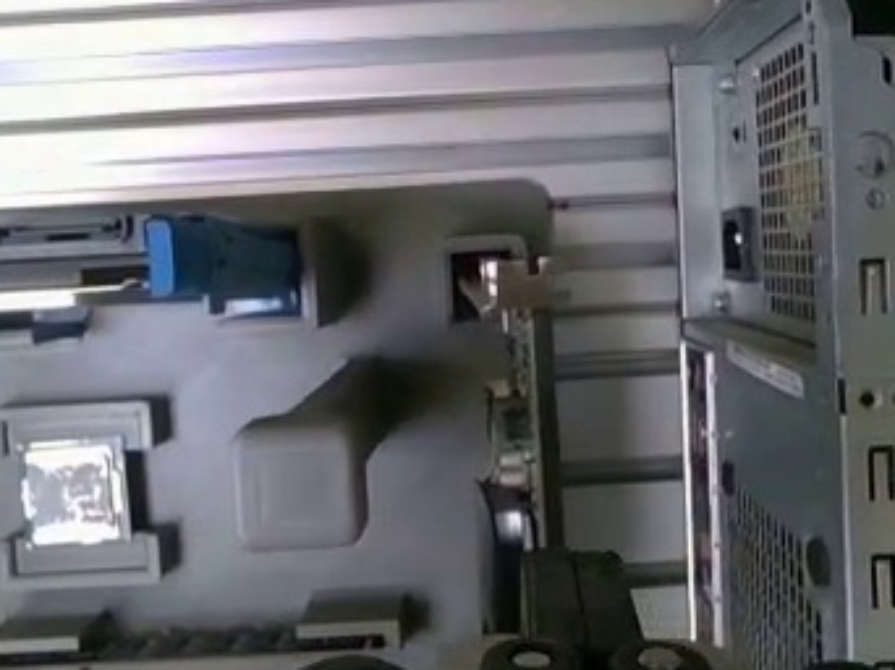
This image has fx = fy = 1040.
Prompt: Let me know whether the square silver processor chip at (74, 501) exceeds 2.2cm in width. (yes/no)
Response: yes

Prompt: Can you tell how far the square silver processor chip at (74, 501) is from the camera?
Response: 361mm

